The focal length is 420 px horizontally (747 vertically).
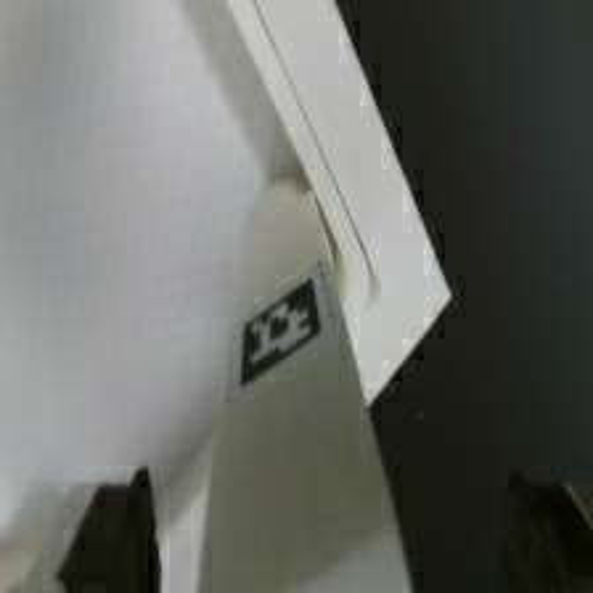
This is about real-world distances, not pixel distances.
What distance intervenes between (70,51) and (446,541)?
0.726 ft

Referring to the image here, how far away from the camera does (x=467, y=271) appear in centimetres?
19.7

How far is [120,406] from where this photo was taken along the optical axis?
0.191 meters

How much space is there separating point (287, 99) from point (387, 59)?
0.172 feet

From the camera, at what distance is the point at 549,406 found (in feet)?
0.711

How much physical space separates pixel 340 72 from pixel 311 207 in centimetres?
2.8

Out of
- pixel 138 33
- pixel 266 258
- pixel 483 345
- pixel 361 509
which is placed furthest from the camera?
pixel 483 345

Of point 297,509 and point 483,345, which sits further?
point 483,345

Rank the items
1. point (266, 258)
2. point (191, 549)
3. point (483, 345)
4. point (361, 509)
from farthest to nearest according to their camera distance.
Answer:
point (483, 345), point (191, 549), point (266, 258), point (361, 509)

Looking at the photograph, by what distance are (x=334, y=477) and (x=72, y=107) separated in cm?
14.6

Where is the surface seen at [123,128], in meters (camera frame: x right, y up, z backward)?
(-0.070, 0.036, -0.166)

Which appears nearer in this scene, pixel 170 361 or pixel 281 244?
pixel 281 244

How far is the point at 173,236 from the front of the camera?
17.7 centimetres

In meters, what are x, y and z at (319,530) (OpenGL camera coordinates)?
(0.003, -0.020, -0.062)

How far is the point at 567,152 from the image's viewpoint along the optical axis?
0.620 feet

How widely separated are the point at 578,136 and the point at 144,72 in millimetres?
187

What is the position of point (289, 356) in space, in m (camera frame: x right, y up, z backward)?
(-0.002, -0.008, -0.094)

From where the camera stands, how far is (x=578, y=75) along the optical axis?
7.17 inches

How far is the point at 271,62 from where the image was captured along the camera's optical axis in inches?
5.56

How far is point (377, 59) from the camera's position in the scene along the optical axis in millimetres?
173

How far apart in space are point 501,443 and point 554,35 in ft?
0.372

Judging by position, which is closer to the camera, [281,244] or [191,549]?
[281,244]

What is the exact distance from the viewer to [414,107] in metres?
0.178
